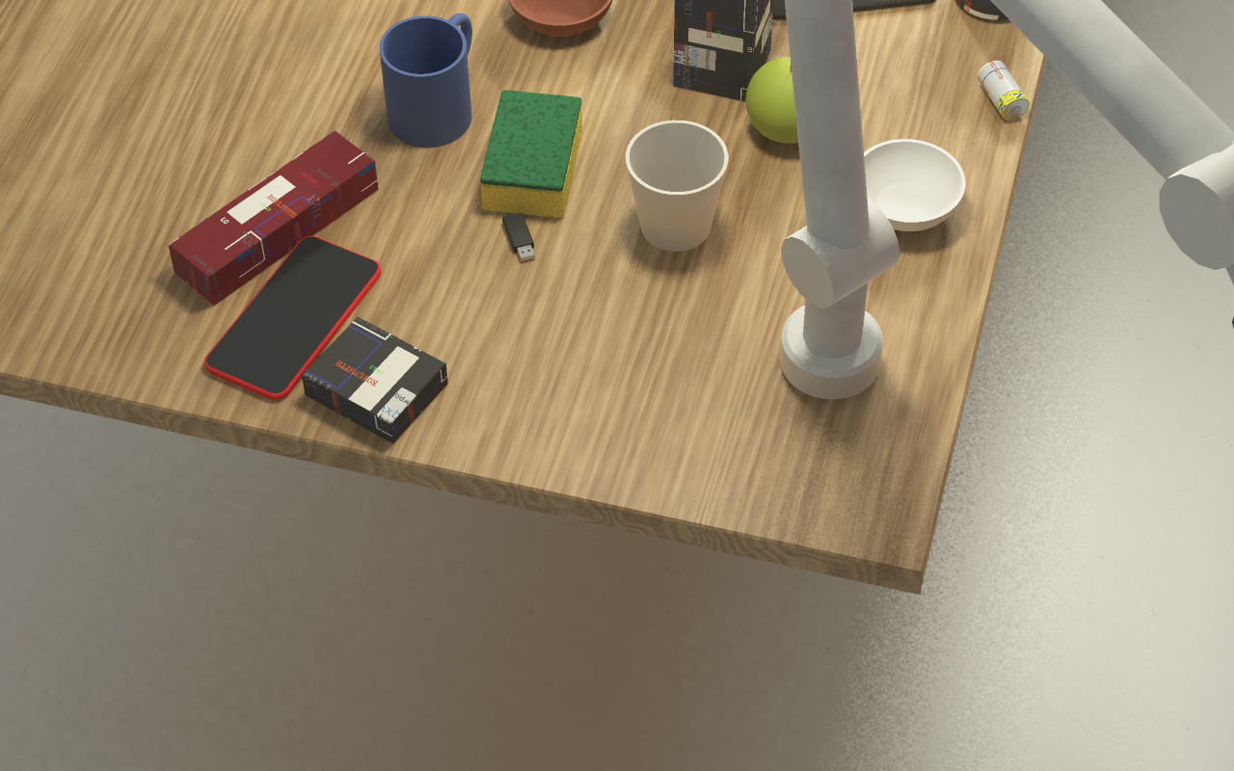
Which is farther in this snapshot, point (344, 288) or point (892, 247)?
point (344, 288)

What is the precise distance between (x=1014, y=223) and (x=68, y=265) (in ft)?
4.12

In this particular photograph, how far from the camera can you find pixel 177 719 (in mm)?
2508

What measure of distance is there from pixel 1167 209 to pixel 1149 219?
1519 mm

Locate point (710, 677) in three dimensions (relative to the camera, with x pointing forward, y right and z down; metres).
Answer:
(2.533, 0.095, 0.297)

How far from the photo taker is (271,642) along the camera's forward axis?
2564mm

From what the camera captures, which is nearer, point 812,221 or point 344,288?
point 812,221

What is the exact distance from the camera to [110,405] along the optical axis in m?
1.99

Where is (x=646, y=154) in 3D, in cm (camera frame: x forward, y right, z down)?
(205.5, 2.4, -19.0)

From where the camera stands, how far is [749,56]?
2.13 m

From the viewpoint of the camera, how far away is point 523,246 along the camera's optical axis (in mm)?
2064

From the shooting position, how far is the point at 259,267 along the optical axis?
2051 millimetres

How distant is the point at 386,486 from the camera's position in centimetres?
268.6

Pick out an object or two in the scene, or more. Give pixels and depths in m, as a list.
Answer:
- sponge [531, 153]: 2.084 m
- bowl [913, 183]: 2.108 m

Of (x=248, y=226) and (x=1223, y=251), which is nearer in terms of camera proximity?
(x=1223, y=251)

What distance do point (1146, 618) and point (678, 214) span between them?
2.739 ft

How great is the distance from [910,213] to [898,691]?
0.63 m

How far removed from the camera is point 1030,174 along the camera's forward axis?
2.96 meters
